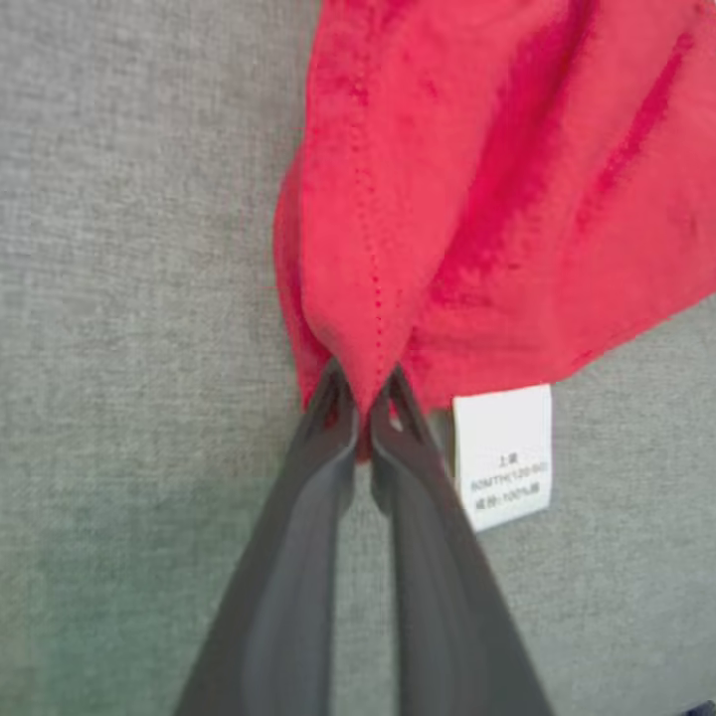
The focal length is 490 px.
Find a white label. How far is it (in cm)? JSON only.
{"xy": [501, 419], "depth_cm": 11.2}
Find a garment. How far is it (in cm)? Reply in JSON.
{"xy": [572, 155], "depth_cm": 12.4}
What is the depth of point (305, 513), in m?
0.067
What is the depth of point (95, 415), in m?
0.088
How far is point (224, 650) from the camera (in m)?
0.052
